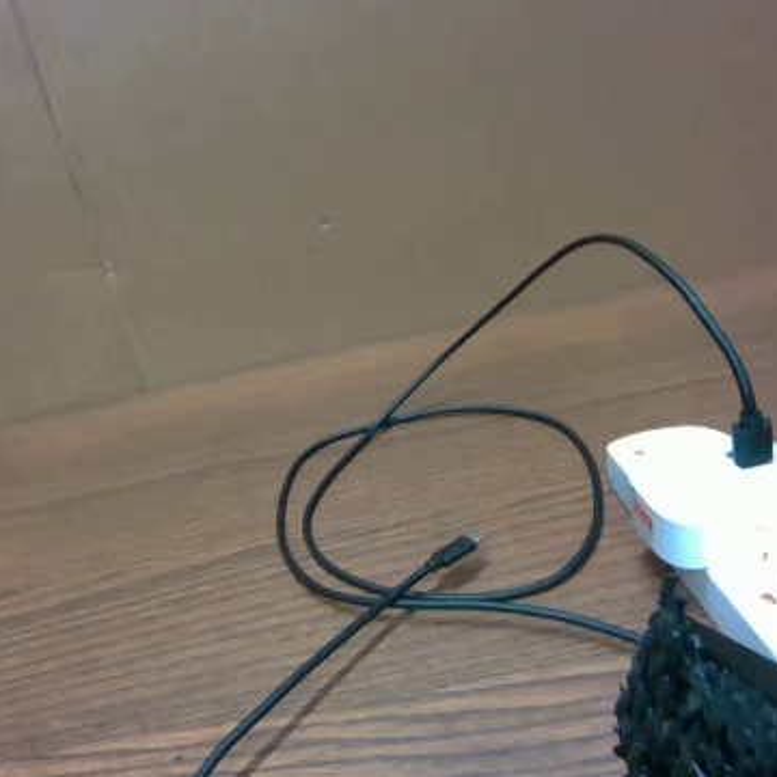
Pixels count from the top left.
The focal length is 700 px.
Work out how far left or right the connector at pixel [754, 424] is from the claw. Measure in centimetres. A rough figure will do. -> 18 right
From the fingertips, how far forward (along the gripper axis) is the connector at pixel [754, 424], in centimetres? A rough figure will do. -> 18
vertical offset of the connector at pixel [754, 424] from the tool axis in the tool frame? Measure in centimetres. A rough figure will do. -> 6 down
